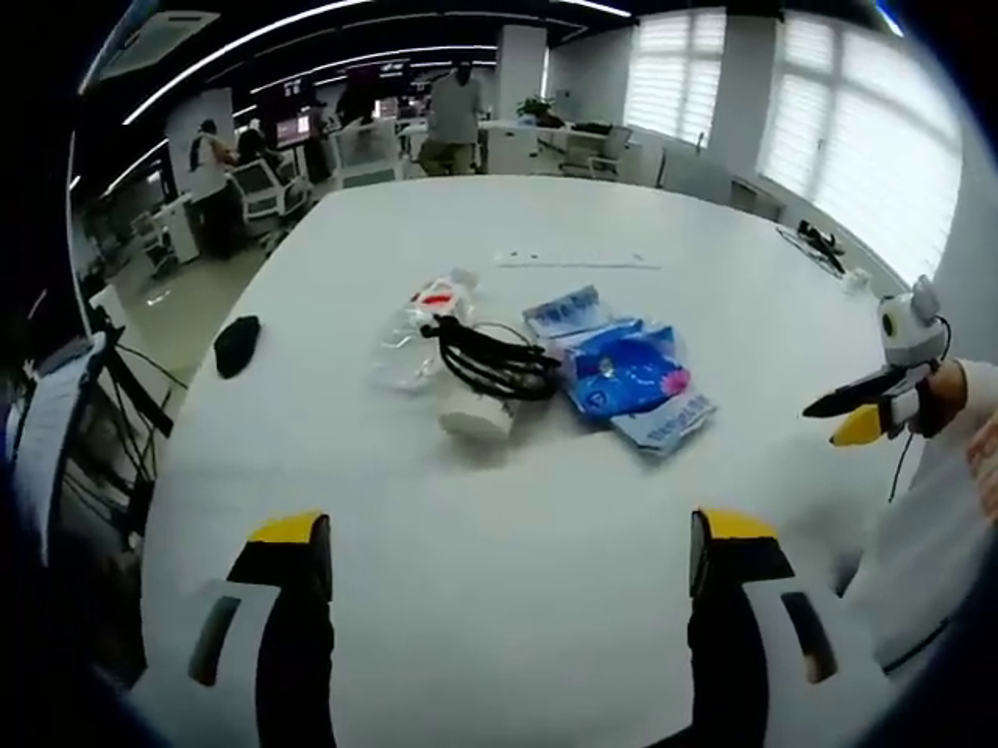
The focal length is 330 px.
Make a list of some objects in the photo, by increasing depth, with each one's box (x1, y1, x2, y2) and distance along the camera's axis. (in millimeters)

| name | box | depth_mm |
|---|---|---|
| white cup | [438, 379, 519, 444] | 232 |
| black cable bundle | [421, 316, 560, 400] | 248 |
| clear plastic bag | [371, 268, 477, 393] | 287 |
| black computer mouse | [214, 316, 260, 379] | 303 |
| blue plastic package | [524, 287, 716, 457] | 308 |
| white office chair | [231, 159, 310, 224] | 1787 |
| white office chair | [329, 120, 404, 190] | 1796 |
| white office chair | [561, 126, 633, 181] | 2481 |
| green potted plant | [518, 95, 564, 128] | 2720 |

